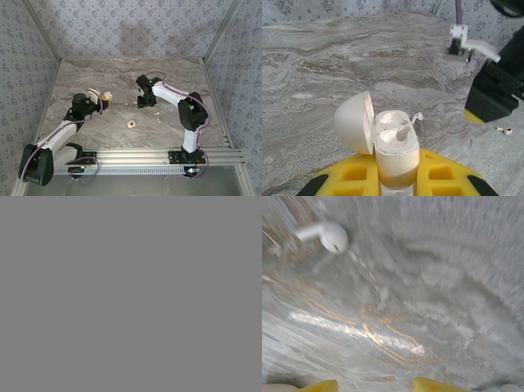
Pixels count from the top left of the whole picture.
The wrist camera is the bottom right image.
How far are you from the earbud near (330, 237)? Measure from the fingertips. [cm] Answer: 9.2 cm
